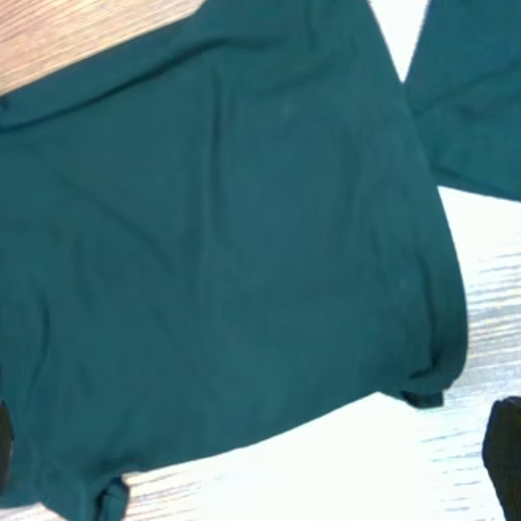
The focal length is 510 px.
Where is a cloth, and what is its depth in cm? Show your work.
Location: (173, 263)
Endpoints: (95, 56), (215, 453)
Size in pixels = sqrt((215 - 95)**2 + (453 - 56)**2) = 415 px
True size ~ 40.1 cm
Distance from the camera = focal length * true size / size in pixels = 510 * 40.1 / 415 = 49.3 cm
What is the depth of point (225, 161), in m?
0.471
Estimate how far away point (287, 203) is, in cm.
45.3
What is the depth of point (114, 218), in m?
0.504
